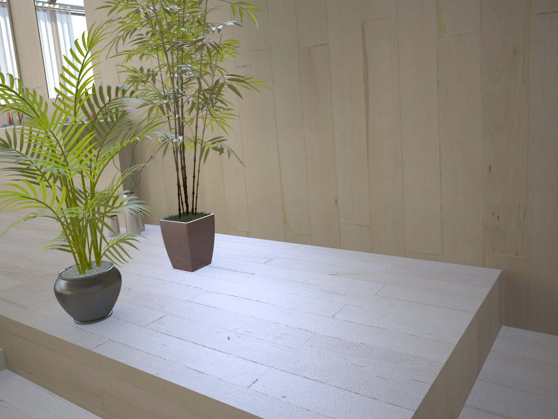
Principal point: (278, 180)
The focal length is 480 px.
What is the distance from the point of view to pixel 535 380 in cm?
178

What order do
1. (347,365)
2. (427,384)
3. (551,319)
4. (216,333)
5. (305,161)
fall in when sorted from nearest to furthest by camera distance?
(427,384), (347,365), (216,333), (551,319), (305,161)

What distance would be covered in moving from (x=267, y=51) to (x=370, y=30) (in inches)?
24.3

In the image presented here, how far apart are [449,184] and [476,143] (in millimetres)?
225

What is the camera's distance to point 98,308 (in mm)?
1889

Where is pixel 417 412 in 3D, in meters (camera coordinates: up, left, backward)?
(-0.61, -0.36, -1.27)

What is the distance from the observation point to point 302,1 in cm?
250

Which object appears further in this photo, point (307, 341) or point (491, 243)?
point (491, 243)

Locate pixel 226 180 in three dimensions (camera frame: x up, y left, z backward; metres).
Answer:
(0.00, 0.33, -3.03)

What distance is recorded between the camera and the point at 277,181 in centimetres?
280

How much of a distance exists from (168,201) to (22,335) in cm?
149

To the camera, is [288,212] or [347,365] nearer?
[347,365]

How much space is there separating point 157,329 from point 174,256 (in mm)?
674

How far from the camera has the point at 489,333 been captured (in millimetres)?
1971

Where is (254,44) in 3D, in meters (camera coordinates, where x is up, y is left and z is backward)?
(0.77, 0.14, -2.72)

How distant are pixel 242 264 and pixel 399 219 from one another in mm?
835

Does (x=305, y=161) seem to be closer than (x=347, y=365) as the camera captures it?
No

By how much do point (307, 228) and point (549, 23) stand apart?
1.52 meters

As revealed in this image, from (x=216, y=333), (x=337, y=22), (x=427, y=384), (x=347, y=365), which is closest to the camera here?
(x=427, y=384)

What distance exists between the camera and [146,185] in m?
3.48

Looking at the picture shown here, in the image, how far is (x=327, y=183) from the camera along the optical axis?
2610 millimetres

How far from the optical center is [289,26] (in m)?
2.57

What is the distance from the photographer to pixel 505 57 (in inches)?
79.1
